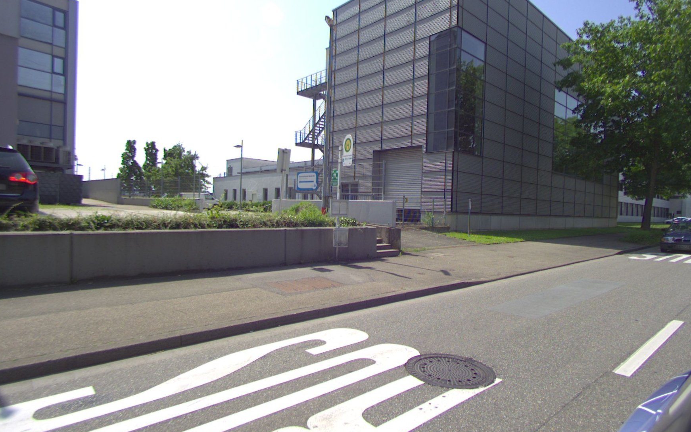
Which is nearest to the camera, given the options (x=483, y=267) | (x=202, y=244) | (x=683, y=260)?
(x=202, y=244)

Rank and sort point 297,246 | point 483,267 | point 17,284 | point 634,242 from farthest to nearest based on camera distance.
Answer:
point 634,242
point 483,267
point 297,246
point 17,284

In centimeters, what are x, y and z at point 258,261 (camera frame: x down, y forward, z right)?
(97, 869, -194)

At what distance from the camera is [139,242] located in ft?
23.0

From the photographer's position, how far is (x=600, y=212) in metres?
39.7

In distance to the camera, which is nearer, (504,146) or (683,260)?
(683,260)

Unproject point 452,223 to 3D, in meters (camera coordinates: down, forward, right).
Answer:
(0.38, 21.89, 5.87)

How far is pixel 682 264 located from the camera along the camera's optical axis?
12519mm

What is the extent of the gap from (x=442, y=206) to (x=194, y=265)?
54.8 feet

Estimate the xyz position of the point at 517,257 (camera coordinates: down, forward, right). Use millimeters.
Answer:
(1293, 12932, 5578)

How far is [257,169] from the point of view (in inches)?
2094

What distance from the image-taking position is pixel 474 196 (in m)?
23.3

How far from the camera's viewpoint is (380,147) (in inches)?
1016

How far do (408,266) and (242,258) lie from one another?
4096 mm

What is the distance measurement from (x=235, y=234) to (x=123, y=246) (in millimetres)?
2151

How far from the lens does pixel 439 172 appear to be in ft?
73.5

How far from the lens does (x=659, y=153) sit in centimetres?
2394

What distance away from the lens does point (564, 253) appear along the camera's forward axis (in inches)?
567

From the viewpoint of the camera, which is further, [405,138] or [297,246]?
[405,138]

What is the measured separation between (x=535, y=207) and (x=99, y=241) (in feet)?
94.9

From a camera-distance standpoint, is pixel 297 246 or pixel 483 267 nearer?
pixel 297 246

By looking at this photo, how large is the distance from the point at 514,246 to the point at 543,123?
1753cm

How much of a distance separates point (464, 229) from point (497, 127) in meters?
7.08
